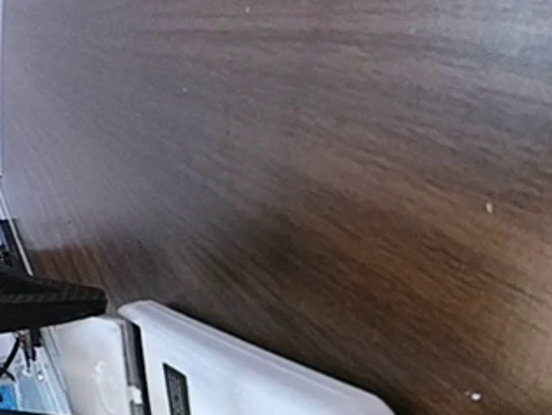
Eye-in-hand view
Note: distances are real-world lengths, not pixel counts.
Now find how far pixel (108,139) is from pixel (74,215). 85 millimeters
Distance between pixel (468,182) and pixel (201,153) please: 95 millimeters
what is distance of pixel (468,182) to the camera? 88 millimeters
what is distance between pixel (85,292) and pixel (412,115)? 131 millimeters
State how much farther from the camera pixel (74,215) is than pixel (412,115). 219 millimeters
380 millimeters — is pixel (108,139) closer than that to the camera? yes
